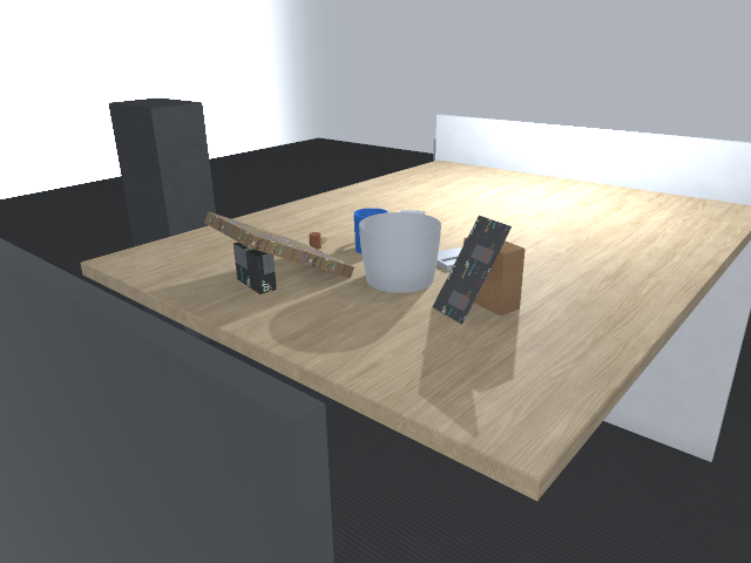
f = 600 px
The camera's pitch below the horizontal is 23 deg.
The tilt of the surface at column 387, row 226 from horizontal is 86 deg.
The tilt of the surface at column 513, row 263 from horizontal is 90 deg.
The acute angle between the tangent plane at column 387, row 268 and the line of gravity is 7 deg.
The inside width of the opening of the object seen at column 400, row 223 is 5.7 inches.
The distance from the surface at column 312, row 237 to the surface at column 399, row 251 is 11.9 inches.
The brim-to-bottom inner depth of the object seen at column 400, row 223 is 3.9 inches.
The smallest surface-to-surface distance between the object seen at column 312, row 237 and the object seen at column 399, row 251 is 6.7 inches.
